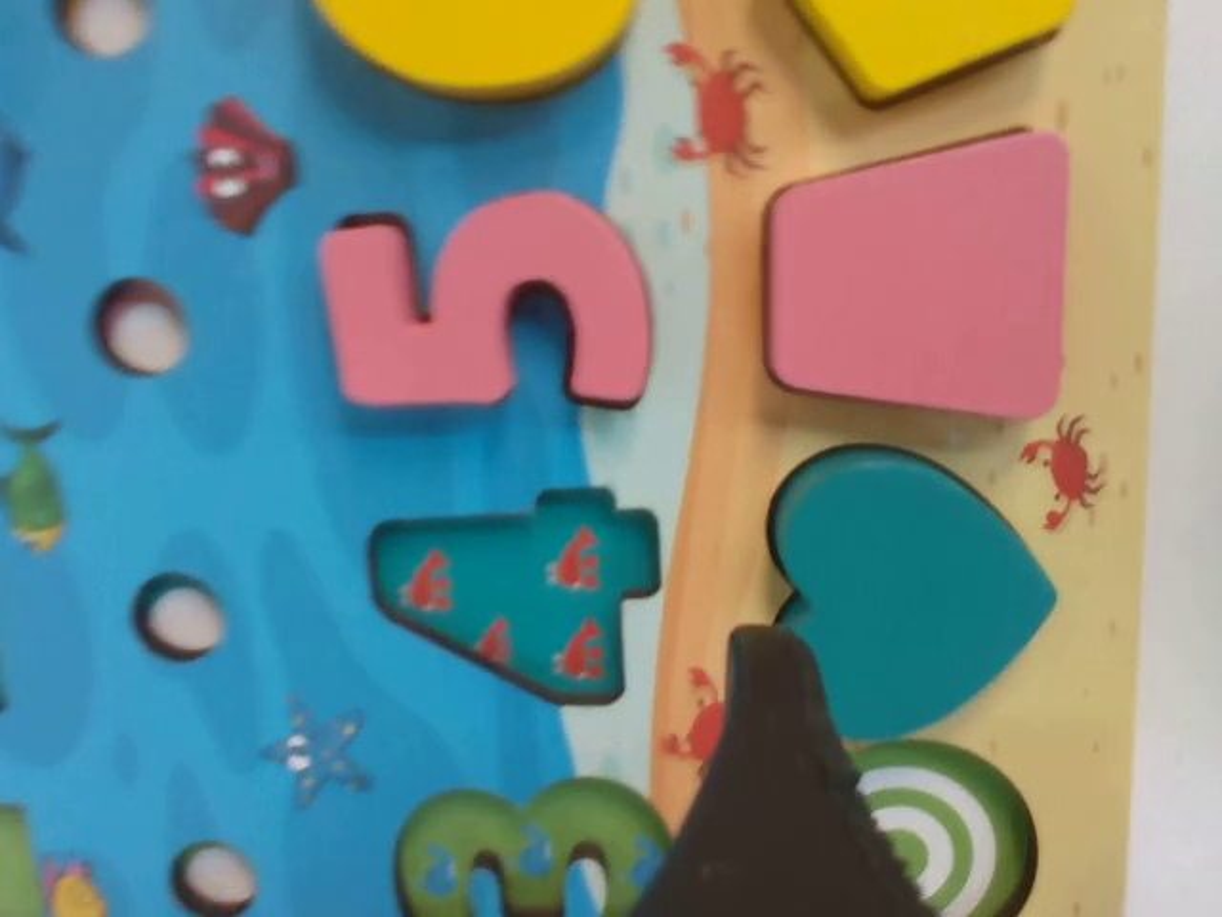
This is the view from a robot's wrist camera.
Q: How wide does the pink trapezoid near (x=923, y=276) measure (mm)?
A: That'd be about 33 mm.
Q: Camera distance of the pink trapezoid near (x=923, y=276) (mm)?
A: 132 mm from the camera.
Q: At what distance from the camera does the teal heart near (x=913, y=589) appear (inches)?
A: The camera is 5.5 in from the teal heart near (x=913, y=589).
